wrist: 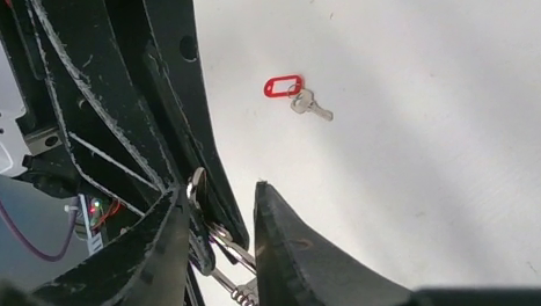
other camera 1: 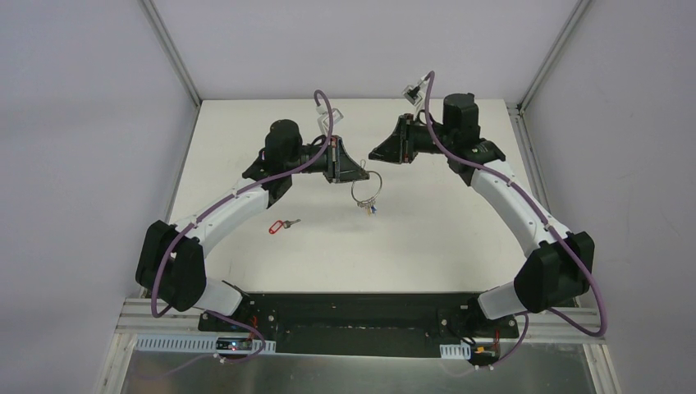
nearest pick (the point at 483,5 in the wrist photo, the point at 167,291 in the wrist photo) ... the point at 167,291 in the wrist photo
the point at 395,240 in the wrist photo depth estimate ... 16.4 inches
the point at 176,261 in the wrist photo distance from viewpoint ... 4.3 inches
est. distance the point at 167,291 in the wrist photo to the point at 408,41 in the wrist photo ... 16.4 inches
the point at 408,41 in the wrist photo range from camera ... 18.2 inches
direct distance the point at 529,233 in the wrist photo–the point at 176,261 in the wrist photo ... 12.8 inches
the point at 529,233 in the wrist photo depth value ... 14.4 inches
